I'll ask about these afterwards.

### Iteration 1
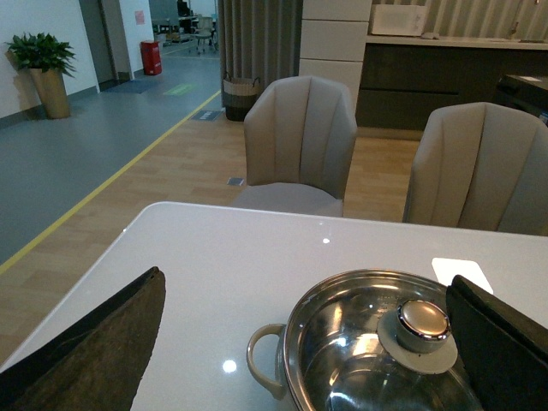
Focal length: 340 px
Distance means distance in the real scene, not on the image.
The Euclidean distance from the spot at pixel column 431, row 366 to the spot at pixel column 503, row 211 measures 1100 mm.
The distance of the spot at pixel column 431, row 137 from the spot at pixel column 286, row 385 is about 1014 mm.
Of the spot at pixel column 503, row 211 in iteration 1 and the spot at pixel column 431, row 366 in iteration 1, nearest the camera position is the spot at pixel column 431, row 366 in iteration 1.

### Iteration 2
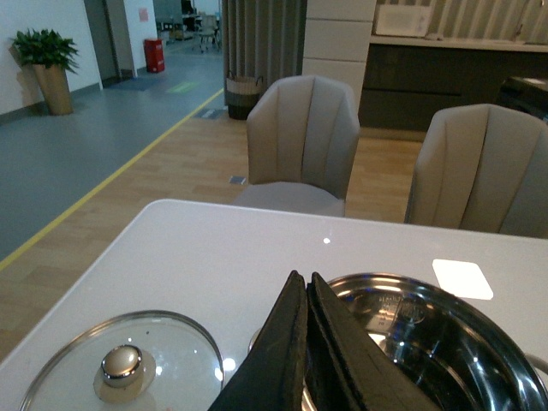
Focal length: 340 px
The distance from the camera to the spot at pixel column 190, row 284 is 610 mm.
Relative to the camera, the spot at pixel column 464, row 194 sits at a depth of 1176 mm.
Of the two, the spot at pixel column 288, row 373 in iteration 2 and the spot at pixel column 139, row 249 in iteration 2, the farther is the spot at pixel column 139, row 249 in iteration 2.
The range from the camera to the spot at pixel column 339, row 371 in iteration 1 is 415 mm.
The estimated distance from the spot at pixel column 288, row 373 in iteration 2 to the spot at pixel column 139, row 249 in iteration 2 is 687 mm.
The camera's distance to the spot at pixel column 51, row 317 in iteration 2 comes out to 534 mm.
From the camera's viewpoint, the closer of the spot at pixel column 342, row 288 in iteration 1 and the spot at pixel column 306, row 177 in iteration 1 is the spot at pixel column 342, row 288 in iteration 1.
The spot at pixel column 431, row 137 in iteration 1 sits 1096 mm from the camera.
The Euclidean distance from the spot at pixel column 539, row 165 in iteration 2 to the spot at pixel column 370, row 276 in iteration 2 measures 968 mm.
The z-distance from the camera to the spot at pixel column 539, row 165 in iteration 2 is 1044 mm.
